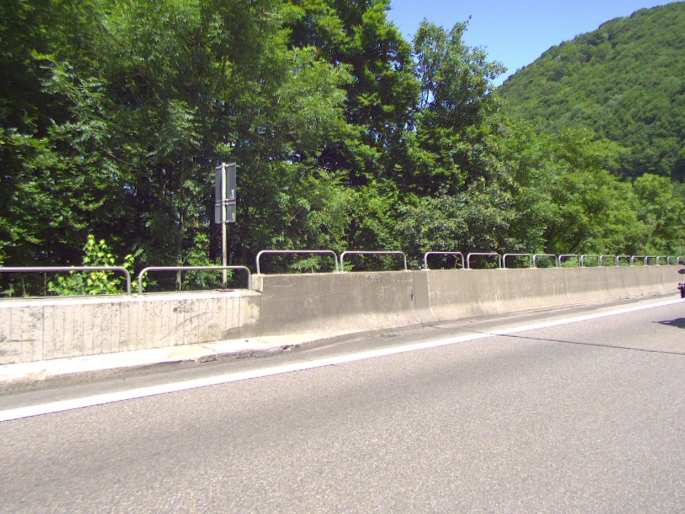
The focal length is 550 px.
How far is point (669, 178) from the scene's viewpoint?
4955 centimetres

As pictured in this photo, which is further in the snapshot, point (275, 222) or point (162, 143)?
point (275, 222)

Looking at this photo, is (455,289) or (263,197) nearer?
(455,289)

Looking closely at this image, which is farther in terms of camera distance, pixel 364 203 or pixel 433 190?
pixel 433 190

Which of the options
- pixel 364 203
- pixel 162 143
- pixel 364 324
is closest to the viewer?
pixel 364 324

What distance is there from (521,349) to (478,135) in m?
18.4

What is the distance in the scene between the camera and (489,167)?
24409mm

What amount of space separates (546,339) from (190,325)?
635 centimetres

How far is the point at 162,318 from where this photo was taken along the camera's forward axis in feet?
25.0

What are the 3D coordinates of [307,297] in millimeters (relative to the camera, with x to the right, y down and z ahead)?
(-635, 693, 9755)

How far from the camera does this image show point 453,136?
25306mm

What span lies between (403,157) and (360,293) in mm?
16527

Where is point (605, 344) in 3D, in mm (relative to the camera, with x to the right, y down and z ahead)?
(4305, 1400, 9653)

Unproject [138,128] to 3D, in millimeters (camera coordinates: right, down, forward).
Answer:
(-5538, -3350, 14315)

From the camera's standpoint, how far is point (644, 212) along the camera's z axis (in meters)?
47.5

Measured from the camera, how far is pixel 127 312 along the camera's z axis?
7226 millimetres

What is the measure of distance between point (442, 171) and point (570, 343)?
52.1ft

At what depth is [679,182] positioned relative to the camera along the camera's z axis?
4989 cm

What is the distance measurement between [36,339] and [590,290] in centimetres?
1788

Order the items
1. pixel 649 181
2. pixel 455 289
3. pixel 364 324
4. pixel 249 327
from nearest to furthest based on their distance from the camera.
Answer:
pixel 249 327 → pixel 364 324 → pixel 455 289 → pixel 649 181

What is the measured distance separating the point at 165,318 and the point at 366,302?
14.6 ft

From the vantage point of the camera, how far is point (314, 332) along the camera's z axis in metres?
9.66

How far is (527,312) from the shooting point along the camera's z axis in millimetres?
15383
